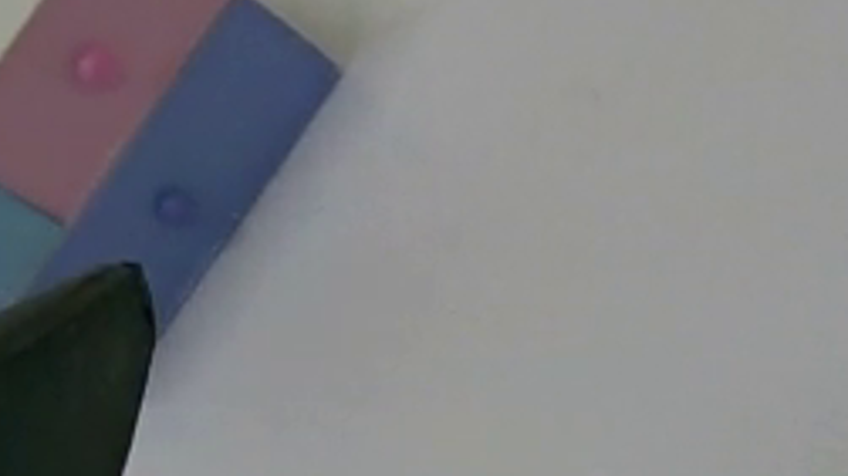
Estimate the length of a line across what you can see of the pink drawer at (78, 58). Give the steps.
True size: about 7.4 cm
Opposite edges: (28, 22), (149, 109)
Apparent size = sqrt((149 - 28)^2 + (109 - 22)^2) = 149 px
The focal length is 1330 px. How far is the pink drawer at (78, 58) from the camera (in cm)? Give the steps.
Depth = focal length * true size / apparent size = 1330 * 7.4 / 149 = 66.1 cm
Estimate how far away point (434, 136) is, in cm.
66.1
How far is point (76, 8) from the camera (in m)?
0.651
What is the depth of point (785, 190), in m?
0.504
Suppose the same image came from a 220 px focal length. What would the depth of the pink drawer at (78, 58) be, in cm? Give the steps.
Depth = focal length * true size / apparent size = 220 * 7.4 / 149 = 10.9 cm
